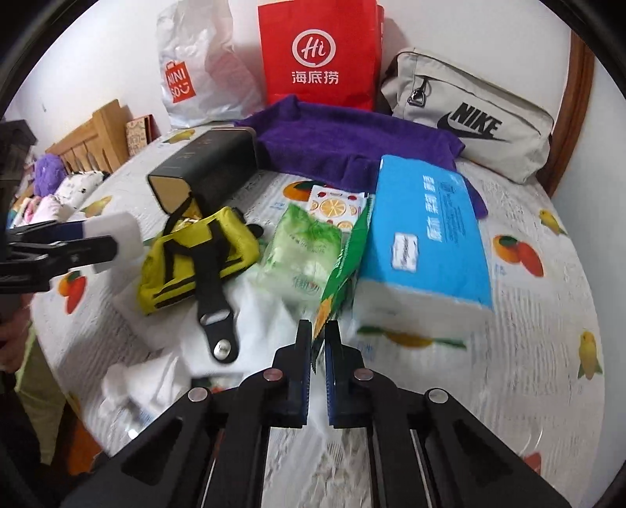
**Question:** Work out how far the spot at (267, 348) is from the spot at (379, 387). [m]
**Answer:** around 0.087 m

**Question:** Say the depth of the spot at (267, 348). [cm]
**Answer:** around 14.0 cm

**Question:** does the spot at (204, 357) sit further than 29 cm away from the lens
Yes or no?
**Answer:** no

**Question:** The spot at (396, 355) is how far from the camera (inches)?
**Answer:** around 6.0 in

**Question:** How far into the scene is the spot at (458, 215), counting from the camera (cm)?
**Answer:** around 15.5 cm

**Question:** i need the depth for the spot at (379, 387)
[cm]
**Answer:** around 7.0 cm

